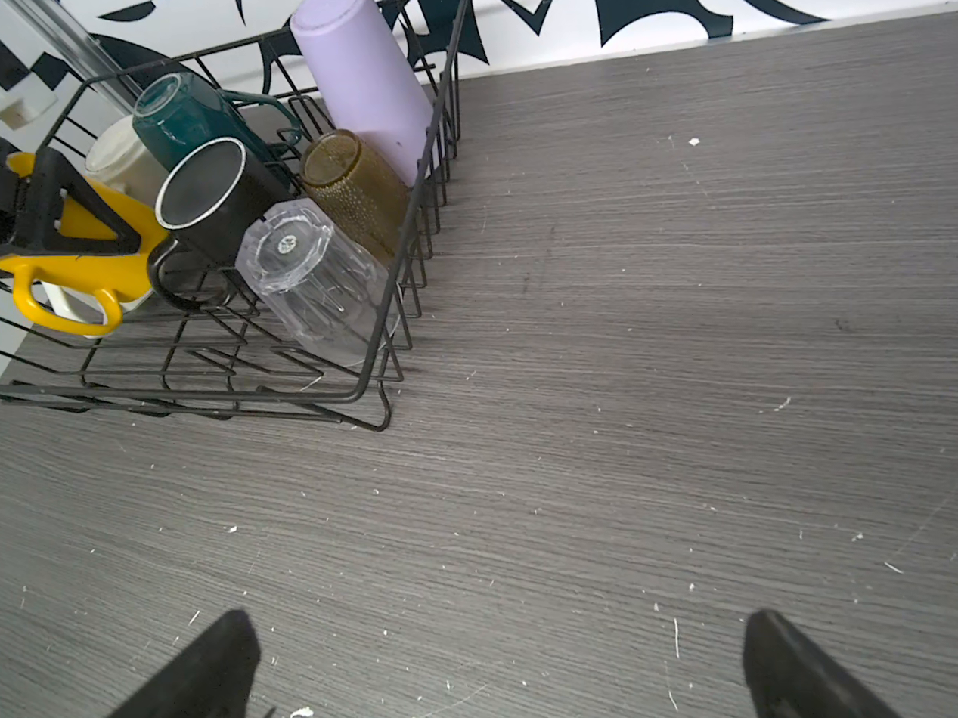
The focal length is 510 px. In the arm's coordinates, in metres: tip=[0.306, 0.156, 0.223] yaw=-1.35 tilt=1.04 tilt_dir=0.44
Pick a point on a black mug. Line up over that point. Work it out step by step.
Black mug: pixel (219, 193)
Going straight down, the gripper lands at: (656, 659)
Error right in the picture ≈ -0.242 m
Error up in the picture ≈ 0.257 m
Picture right, in the arm's axes = (cos(yaw), sin(yaw)) = (cos(-1.35), sin(-1.35)) = (0.219, -0.976)
Picture up, in the arm's axes = (-sin(yaw), cos(yaw)) = (0.976, 0.219)
Move = error right × picture right + error up × picture up = -0.242 × (0.219, -0.976) + 0.257 × (0.976, 0.219) = (0.198, 0.292) m
Target = tip + move = (0.306, 0.156) + (0.198, 0.292) = (0.504, 0.448) m
Length of the move = √(0.198² + 0.292²) = 0.353 m
Lined up before the move (within 0.02 m)? 0.353 ≥ 0.02, so no
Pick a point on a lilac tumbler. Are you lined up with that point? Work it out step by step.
Lilac tumbler: pixel (376, 98)
Going straight down, the gripper lands at: (656, 659)
Error right in the picture ≈ -0.144 m
Error up in the picture ≈ 0.336 m
Picture right, in the arm's axes = (cos(yaw), sin(yaw)) = (cos(-1.35), sin(-1.35)) = (0.219, -0.976)
Picture up, in the arm's axes = (-sin(yaw), cos(yaw)) = (0.976, 0.219)
Move = error right × picture right + error up × picture up = -0.144 × (0.219, -0.976) + 0.336 × (0.976, 0.219) = (0.296, 0.214) m
Target = tip + move = (0.306, 0.156) + (0.296, 0.214) = (0.602, 0.370) m
Length of the move = √(0.296² + 0.214²) = 0.365 m
Lined up (within 0.02 m)? 0.365 ≥ 0.02, so no
